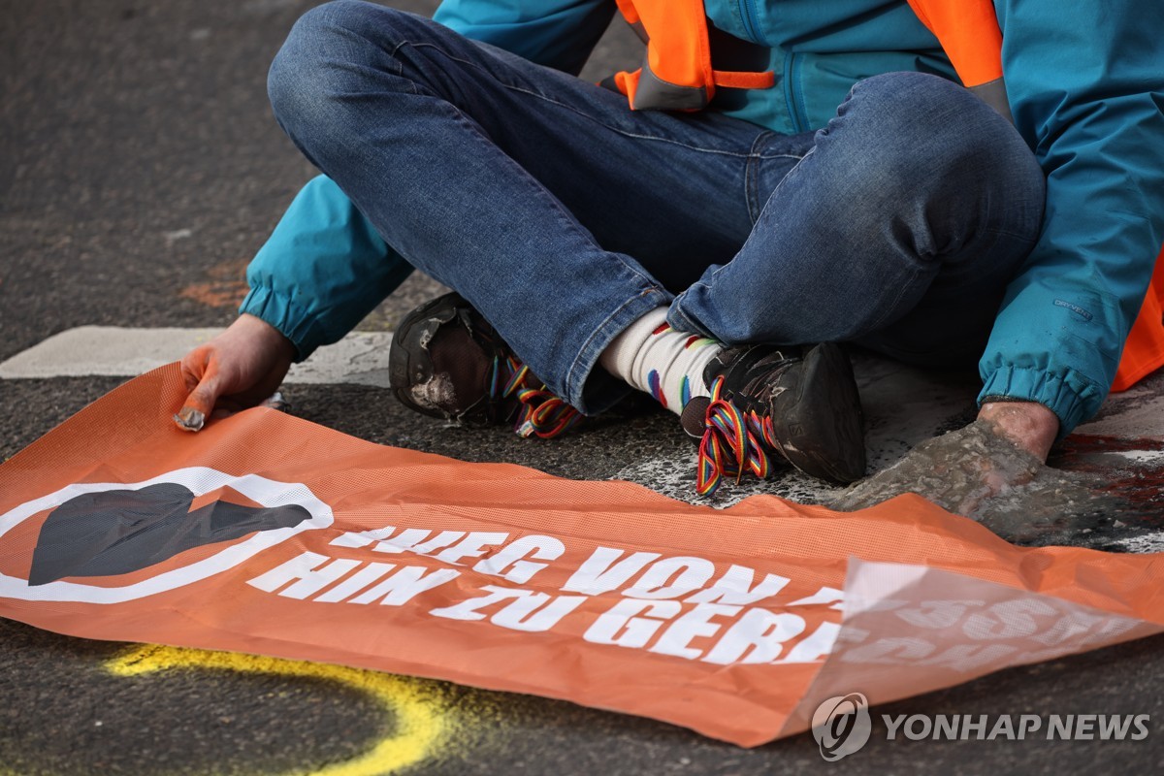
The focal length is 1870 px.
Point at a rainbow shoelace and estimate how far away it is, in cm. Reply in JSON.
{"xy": [731, 443], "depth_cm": 198.3}
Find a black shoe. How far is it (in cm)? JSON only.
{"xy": [469, 372], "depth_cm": 219.6}
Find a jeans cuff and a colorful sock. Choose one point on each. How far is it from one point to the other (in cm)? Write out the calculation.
Jeans cuff: pixel (584, 366), depth ≈ 203.7 cm
Colorful sock: pixel (660, 360), depth ≈ 202.5 cm
Offset across the image ≈ 8.2 cm
Depth offset = 203.7 - 202.5 = 1.2 cm
Total distance = √(offset across the image² + depth offset²) = √(8.2² + 1.2²) = 8.3 cm
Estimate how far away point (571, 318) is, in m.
2.028
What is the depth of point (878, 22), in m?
2.062
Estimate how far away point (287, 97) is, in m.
2.118
